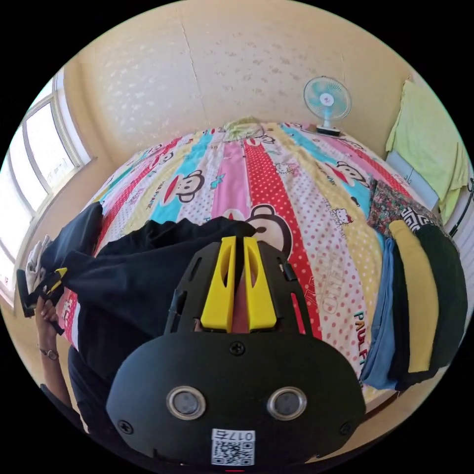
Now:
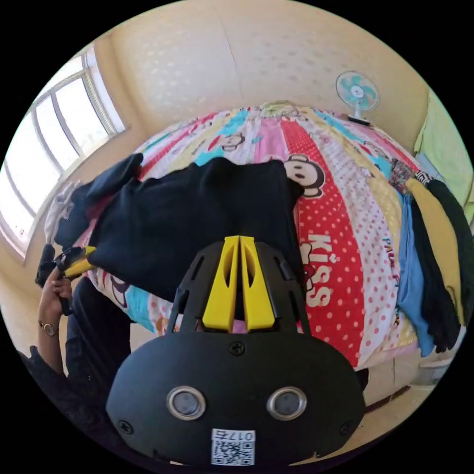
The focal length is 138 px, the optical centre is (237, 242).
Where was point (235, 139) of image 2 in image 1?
[194, 182]
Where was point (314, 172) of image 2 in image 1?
[280, 234]
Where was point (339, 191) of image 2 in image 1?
[309, 262]
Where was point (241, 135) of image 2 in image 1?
[201, 173]
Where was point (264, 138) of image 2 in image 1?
[225, 178]
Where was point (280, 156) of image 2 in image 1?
[241, 213]
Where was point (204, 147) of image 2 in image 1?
[160, 196]
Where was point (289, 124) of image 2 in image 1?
[254, 150]
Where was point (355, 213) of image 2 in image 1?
[325, 291]
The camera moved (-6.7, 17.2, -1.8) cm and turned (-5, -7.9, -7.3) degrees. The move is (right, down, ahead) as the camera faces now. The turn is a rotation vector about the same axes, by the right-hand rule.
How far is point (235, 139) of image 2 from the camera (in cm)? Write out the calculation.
Match in image 1: (194, 182)
Lens distortion: too large to triangulate
Depth by eye ~ 55.9 cm
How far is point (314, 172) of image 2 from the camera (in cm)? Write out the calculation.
Match in image 1: (280, 234)
Lens distortion: too large to triangulate
Depth by eye ~ 33.2 cm
